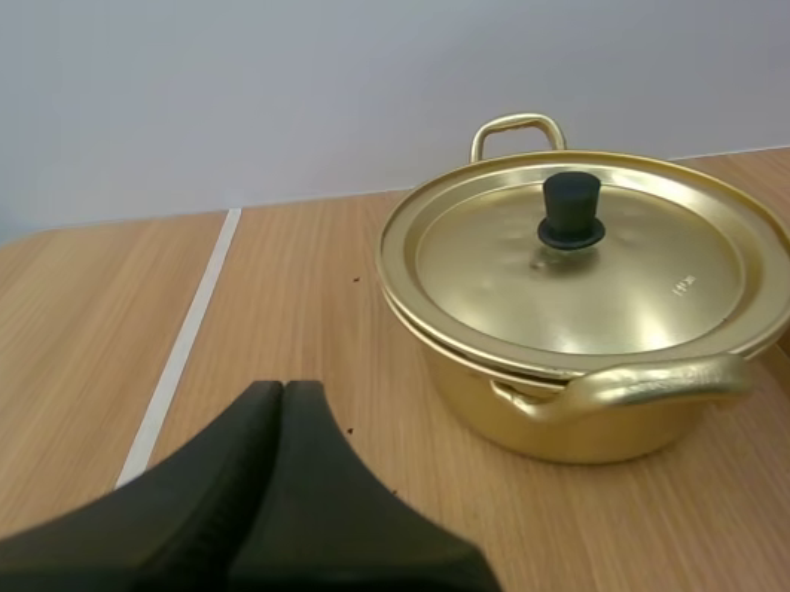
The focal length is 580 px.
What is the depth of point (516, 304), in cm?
22.9
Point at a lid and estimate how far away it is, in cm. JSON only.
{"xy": [561, 265], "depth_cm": 23.9}
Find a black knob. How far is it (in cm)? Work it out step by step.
Location: (570, 225)
Edges: (571, 171), (571, 249)
Apparent span = 249 - 171 = 78 px
Actual span ≈ 3.2 cm
Depth = focal length * actual span / apparent span = 580 * 3.2 / 78 = 23.8 cm
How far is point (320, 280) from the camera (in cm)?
38.6
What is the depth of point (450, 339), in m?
0.216
